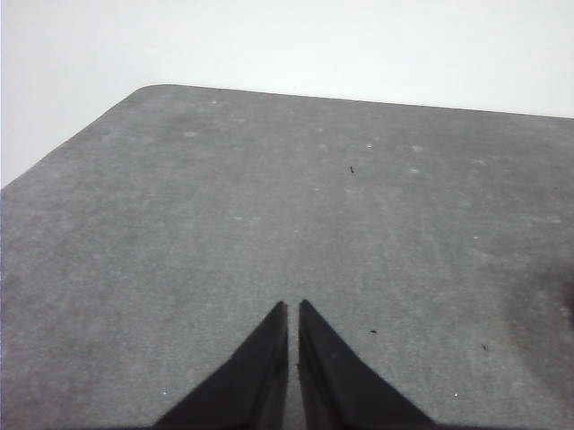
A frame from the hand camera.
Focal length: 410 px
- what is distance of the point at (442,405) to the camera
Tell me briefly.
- Looks like 9.2in.
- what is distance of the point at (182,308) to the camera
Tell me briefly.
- Looks like 11.1in.
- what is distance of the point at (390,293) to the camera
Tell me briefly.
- Looks like 12.1in.
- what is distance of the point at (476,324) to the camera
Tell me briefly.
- Looks like 11.3in.
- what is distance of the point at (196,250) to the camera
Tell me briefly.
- Looks like 13.3in.
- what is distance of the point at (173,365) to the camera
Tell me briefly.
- Looks like 9.7in.
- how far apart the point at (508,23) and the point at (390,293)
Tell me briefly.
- My estimate is 21.6in.
